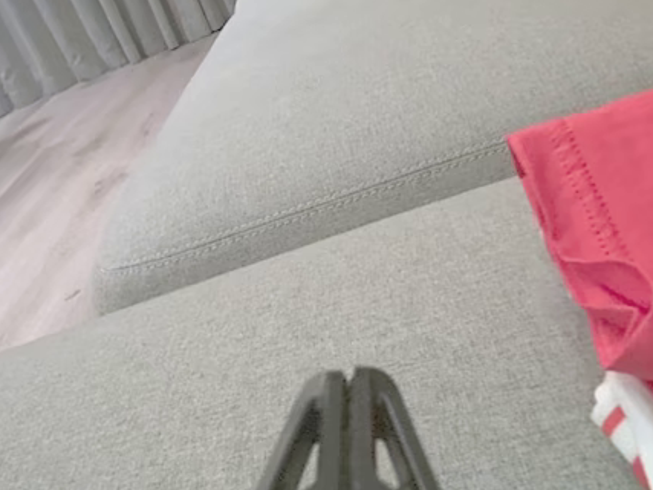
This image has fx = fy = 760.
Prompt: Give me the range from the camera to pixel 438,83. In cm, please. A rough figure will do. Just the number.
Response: 59

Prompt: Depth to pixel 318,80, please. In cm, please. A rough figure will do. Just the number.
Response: 68

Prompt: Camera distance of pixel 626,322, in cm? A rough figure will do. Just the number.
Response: 17

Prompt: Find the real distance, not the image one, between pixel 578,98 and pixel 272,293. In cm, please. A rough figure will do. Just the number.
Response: 29

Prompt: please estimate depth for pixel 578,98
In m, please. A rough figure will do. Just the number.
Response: 0.52

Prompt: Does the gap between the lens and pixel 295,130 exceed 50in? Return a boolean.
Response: False

